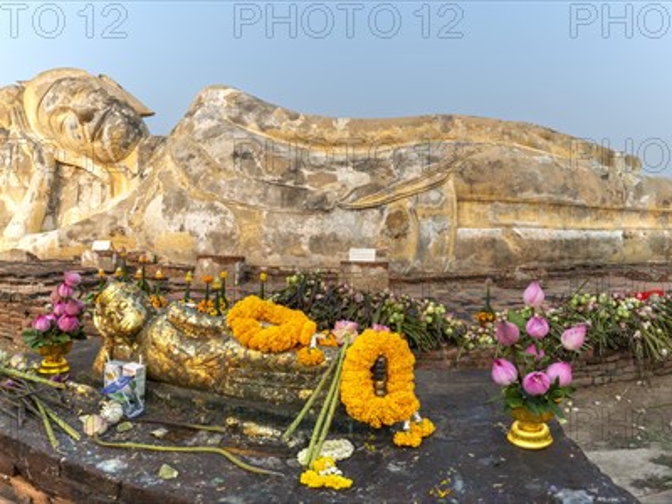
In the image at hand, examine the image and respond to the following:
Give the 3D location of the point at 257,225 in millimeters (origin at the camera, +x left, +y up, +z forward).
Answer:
(968, 330, 7088)

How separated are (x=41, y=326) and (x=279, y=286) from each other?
3.25 metres

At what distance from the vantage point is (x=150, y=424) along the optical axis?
2.57m

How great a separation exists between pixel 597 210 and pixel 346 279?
14.8ft

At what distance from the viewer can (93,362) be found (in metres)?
3.56

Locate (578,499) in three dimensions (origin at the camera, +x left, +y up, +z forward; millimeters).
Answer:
(-823, -841, 1774)

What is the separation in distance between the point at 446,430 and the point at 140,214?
21.5 ft

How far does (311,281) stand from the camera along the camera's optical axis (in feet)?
17.1

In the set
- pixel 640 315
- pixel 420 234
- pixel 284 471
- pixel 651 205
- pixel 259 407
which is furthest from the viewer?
pixel 651 205

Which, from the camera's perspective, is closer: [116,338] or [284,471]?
[284,471]

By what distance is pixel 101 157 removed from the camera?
9.80 metres

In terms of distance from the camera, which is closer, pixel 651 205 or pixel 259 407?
pixel 259 407

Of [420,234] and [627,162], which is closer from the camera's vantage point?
[420,234]

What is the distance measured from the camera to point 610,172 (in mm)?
8382

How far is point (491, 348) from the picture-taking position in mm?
4176

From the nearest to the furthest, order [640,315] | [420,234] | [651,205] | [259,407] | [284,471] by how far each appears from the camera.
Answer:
[284,471], [259,407], [640,315], [420,234], [651,205]

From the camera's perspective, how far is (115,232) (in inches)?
324

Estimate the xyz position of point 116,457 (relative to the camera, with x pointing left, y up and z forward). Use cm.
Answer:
(85, -81, 227)

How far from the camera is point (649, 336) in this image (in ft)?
14.5

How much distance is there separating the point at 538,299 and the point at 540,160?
600 cm

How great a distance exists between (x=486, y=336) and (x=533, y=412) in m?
2.14

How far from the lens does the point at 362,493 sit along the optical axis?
6.26ft

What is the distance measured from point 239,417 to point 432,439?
2.85ft
